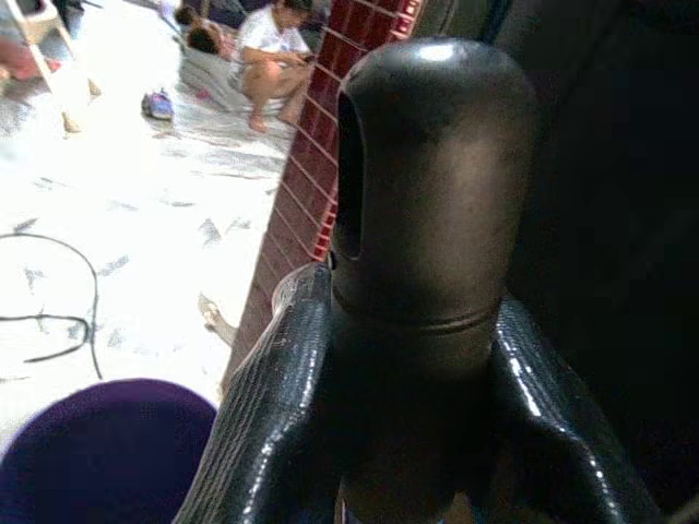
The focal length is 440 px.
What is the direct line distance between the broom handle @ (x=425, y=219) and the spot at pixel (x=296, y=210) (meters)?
0.675 metres
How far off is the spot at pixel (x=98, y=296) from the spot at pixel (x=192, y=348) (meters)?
0.277 metres
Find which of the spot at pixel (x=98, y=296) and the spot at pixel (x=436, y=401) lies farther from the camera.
The spot at pixel (x=98, y=296)
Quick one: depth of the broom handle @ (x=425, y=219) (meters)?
0.055 metres
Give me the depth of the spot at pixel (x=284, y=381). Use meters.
0.058 metres
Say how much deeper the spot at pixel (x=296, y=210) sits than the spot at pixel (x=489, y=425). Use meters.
0.657 metres
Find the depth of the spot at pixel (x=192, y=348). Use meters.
1.090 metres
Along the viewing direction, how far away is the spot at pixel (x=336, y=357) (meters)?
0.065 metres
